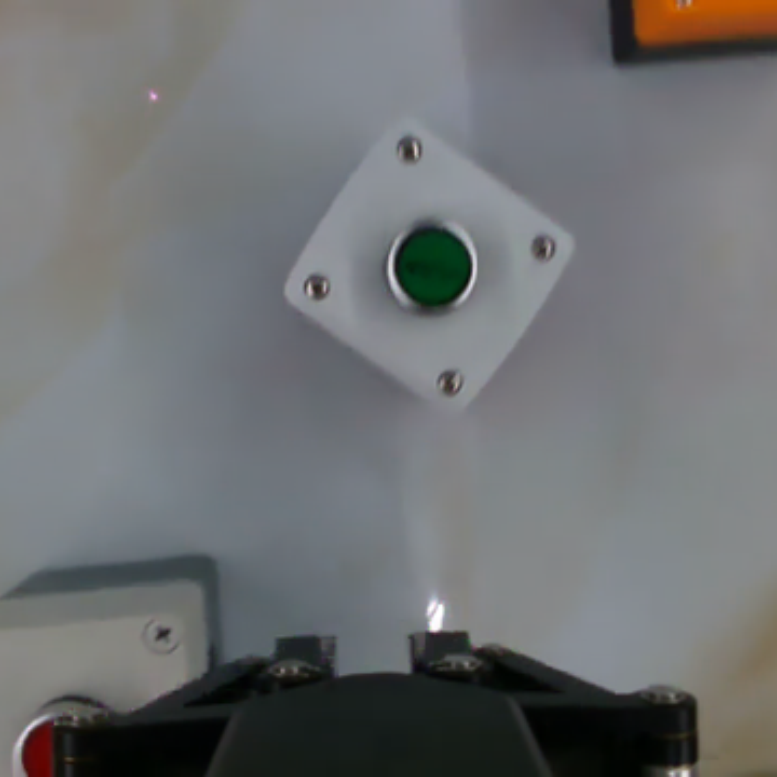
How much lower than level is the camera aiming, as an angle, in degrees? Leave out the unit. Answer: 85
